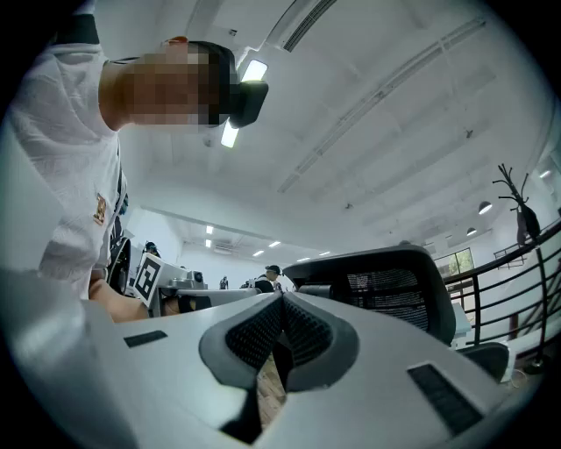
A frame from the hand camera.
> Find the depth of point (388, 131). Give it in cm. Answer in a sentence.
Point (388, 131) appears at a camera distance of 205.7cm.
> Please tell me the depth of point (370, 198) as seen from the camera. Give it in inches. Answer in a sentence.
Along the camera's viewing axis, point (370, 198) is 157.2in out.
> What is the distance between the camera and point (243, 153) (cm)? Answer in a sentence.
Point (243, 153) appears at a camera distance of 270.2cm.
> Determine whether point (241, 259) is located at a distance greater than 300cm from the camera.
yes
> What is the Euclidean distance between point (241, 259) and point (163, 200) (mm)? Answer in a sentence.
The distance separating point (241, 259) and point (163, 200) is roughly 5784mm.
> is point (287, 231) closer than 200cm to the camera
no
